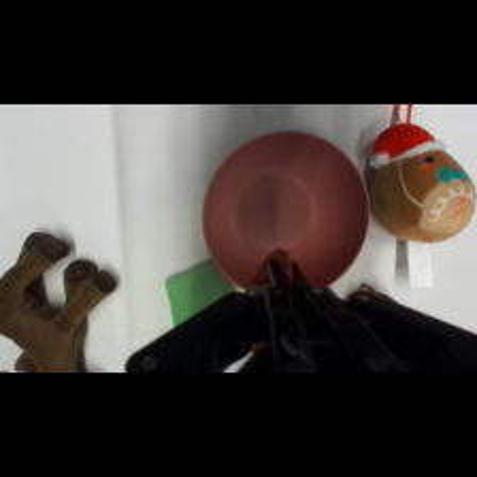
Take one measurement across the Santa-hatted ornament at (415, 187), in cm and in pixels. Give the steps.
True size ≈ 12.1 cm
Opposite edges: (375, 143), (455, 232)
Size in the image = sqrt((455 - 375)^2 + (232 - 143)^2) = 120 px
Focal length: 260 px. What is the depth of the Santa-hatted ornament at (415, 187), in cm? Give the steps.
Depth = focal length * true size / size in the image = 260 * 12.1 / 120 = 26.2 cm
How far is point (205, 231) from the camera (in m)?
0.28
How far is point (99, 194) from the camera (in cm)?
31.3
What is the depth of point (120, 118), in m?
0.30
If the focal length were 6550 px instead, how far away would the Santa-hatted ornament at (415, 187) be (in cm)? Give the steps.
Depth = focal length * true size / size in the image = 6550 * 12.1 / 120 = 660.5 cm
